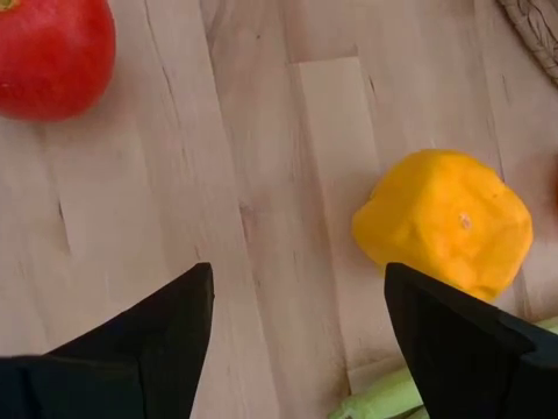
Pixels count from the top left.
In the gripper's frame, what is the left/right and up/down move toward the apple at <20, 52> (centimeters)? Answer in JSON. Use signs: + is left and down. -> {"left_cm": 10.4, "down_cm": -6.2}
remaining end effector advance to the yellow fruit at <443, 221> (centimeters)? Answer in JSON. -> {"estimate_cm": 5.7}
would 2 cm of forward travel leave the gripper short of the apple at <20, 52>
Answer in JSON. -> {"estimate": true}
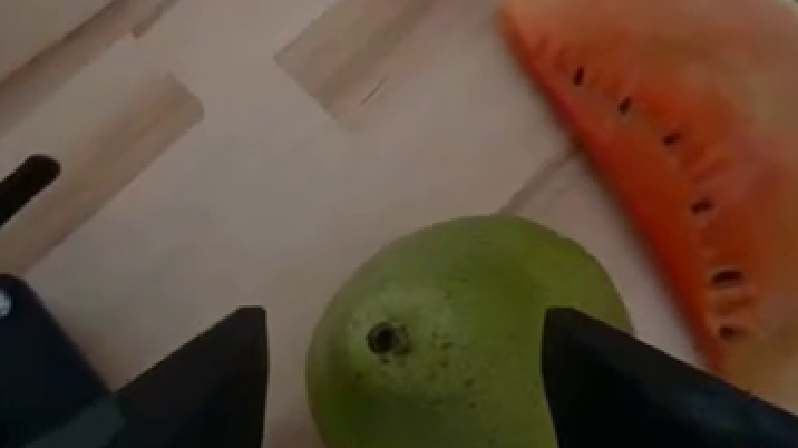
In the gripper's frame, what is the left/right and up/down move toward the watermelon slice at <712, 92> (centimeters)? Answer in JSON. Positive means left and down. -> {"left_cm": -9.1, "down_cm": -2.0}
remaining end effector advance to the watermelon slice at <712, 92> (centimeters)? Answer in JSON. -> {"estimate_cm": 10.3}
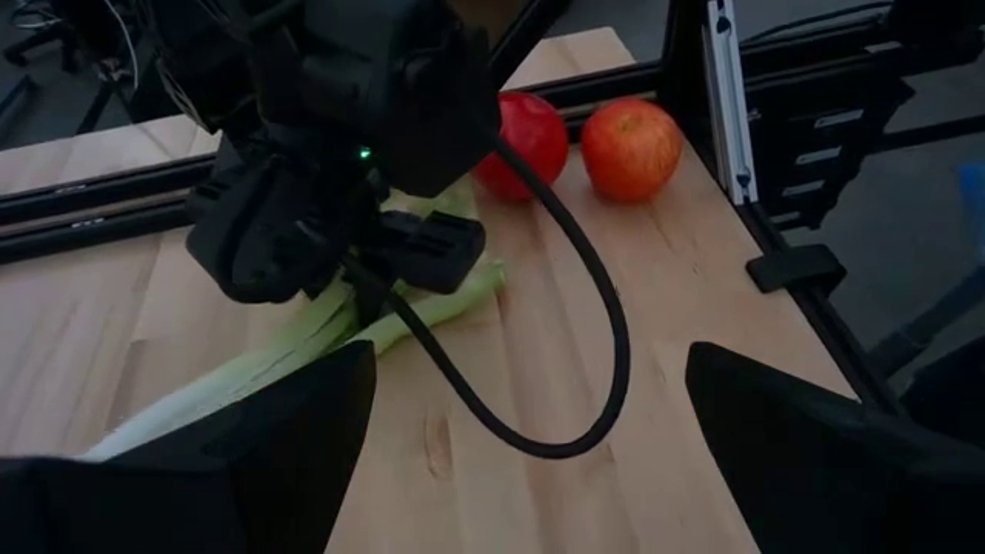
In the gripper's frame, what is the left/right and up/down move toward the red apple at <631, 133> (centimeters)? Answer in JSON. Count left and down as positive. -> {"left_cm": -8.7, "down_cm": -3.3}
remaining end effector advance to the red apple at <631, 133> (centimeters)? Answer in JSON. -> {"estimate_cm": 27.9}
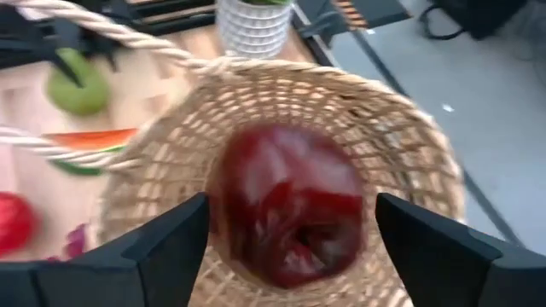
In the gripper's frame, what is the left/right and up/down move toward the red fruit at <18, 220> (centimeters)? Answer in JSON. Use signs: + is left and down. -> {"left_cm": 30.3, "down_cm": 12.5}
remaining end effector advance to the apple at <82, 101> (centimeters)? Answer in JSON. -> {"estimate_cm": 31.5}
